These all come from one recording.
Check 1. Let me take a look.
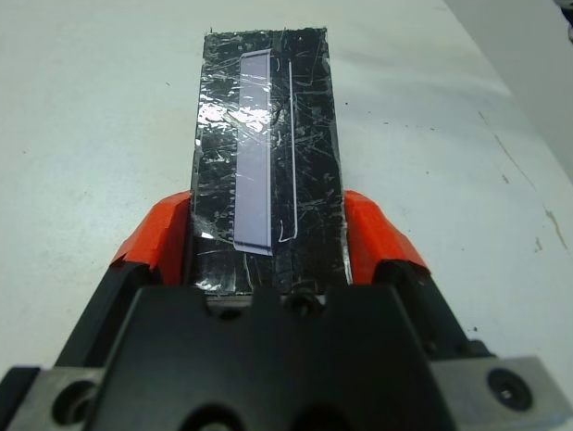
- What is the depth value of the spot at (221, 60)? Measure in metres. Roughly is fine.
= 0.14
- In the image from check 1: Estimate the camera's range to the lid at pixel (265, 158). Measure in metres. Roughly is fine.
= 0.12
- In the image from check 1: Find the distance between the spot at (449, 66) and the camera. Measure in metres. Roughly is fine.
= 0.28
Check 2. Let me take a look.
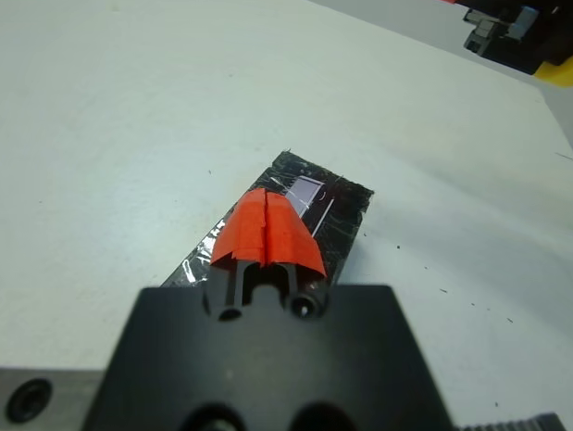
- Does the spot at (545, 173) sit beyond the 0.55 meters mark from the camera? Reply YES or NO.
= NO
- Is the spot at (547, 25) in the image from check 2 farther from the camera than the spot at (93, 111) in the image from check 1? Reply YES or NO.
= NO
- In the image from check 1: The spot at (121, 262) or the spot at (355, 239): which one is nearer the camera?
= spot at (121, 262)
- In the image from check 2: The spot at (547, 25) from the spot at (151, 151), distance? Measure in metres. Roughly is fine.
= 0.21
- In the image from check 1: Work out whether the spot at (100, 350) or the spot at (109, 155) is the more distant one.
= spot at (109, 155)
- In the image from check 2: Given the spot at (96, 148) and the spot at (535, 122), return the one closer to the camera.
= spot at (96, 148)
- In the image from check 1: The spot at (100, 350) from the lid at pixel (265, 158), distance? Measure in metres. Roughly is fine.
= 0.09
